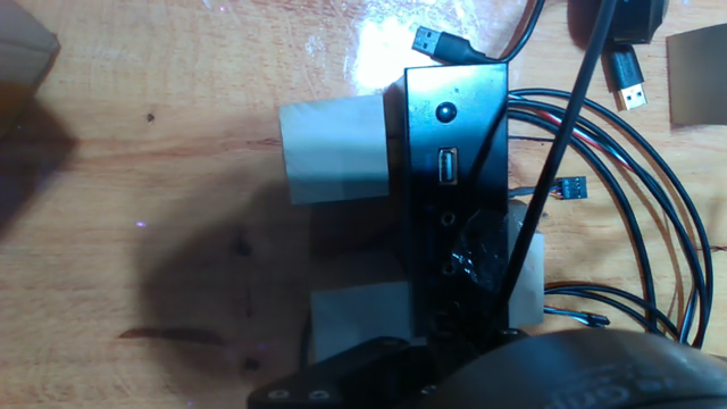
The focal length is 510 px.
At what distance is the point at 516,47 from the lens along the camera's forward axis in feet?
0.889

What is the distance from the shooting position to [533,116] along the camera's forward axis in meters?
0.290

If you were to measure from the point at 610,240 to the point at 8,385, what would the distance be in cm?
37.2

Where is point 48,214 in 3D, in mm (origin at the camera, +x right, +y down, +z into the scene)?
(-182, 4, 291)

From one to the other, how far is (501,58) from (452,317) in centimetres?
14.0

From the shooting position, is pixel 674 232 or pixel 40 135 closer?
pixel 40 135

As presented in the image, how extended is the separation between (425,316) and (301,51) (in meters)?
0.157

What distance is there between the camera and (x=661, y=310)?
0.318 meters

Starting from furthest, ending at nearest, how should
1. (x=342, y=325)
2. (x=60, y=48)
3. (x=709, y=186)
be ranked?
(x=709, y=186), (x=60, y=48), (x=342, y=325)

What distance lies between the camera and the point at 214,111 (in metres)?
0.285

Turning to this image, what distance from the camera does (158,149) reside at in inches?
11.29

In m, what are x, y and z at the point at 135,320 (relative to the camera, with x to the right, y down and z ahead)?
(-0.139, 0.067, 0.304)

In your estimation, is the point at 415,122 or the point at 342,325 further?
the point at 342,325

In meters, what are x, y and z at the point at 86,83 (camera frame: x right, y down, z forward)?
(-0.154, -0.067, 0.279)

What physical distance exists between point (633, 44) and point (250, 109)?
21.6 cm

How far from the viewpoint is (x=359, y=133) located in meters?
0.238

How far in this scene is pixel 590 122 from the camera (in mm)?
290

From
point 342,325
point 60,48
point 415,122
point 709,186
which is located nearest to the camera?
point 415,122

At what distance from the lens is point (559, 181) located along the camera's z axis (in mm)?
296

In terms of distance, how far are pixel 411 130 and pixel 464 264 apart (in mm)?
62

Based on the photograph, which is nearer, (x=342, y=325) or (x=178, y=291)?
(x=342, y=325)

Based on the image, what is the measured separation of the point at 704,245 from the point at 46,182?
1.238ft

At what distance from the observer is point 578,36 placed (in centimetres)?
28.6
